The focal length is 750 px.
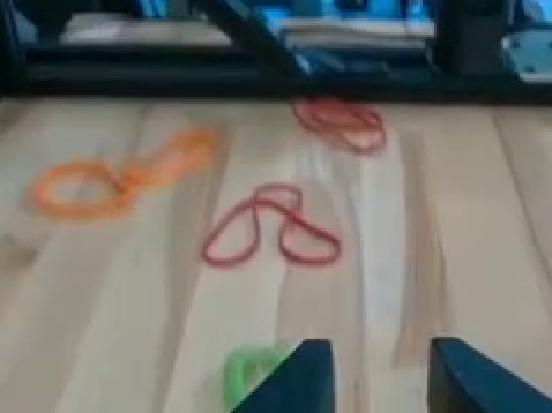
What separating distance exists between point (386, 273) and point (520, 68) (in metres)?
0.254

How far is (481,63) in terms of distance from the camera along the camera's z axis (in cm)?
56.0

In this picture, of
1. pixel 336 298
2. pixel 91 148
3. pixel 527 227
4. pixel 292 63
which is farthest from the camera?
pixel 292 63

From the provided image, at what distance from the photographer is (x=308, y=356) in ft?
0.319

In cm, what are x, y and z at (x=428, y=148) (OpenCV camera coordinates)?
(10.5, -3.9, 51.1)

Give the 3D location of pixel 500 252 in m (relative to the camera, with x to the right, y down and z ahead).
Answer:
(0.124, 0.026, 0.407)

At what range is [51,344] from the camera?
0.358 m

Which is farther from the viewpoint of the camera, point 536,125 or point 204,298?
point 536,125

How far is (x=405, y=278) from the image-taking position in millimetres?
392

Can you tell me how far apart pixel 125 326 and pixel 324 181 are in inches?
6.66

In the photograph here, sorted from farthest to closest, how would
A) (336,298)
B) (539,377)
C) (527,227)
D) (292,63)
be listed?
(292,63), (527,227), (336,298), (539,377)

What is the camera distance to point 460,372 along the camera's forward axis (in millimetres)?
90

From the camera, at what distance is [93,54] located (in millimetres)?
620

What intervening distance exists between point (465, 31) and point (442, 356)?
0.484 m

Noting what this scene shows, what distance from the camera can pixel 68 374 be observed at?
13.35 inches

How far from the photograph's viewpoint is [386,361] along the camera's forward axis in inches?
13.39

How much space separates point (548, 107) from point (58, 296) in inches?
15.02

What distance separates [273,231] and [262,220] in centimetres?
1.4

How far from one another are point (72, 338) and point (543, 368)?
22.0 cm

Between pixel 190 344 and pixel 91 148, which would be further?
pixel 91 148

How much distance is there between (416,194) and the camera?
0.462 metres

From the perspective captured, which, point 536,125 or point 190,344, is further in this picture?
point 536,125

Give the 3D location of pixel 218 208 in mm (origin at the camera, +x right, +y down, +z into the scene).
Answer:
(-34, 2, 455)
